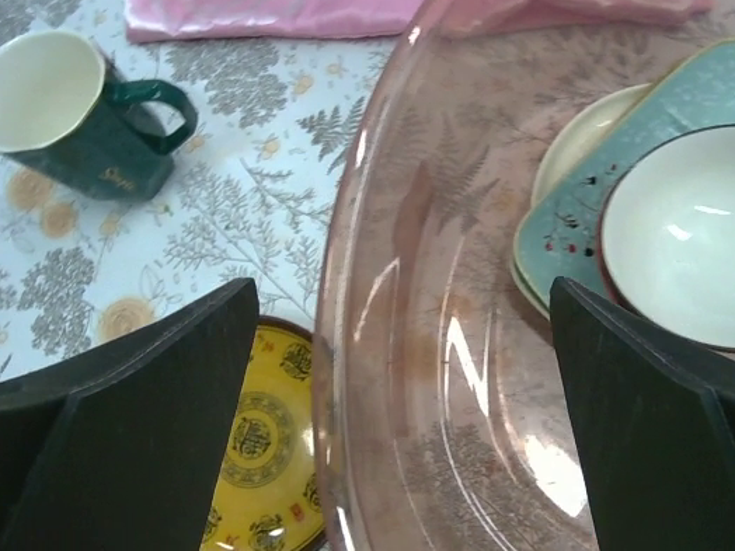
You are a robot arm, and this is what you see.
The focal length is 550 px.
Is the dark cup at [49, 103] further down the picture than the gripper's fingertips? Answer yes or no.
No.
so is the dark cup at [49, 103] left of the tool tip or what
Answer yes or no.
yes
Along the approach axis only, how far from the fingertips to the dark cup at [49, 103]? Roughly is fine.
The dark cup at [49, 103] is 0.18 m ahead.
